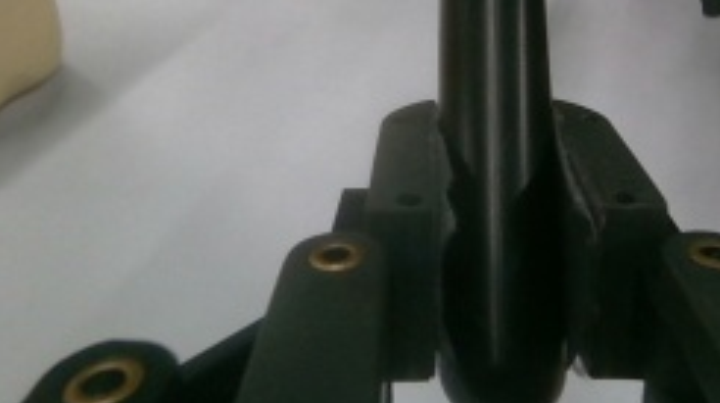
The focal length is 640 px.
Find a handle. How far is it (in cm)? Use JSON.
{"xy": [495, 127], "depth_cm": 9.3}
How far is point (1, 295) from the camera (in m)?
0.18
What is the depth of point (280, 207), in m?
0.22
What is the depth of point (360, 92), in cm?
26.6
